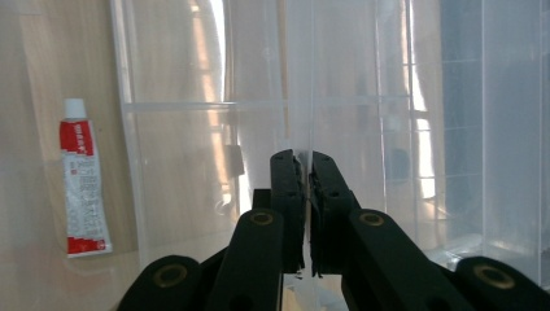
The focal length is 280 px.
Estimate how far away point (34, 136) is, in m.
0.229
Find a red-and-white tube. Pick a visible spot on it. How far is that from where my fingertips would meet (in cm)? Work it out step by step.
Where the fingertips would meet: at (296, 171), depth ≈ 11.2 cm
Red-and-white tube: at (81, 188), depth ≈ 23.3 cm
Forward = object depth − fingertip depth = 23.3 − 11.2 = 12.1 cm
Right of the fingertips ≈ -17.0 cm
Down from the fingertips ≈ 2.1 cm
Straight-line distance = √(forward² + right² + down²) = √(12.1² + (-17.0)² + 2.1²) = 21.0 cm
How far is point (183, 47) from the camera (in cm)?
26.5
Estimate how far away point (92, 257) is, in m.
0.247
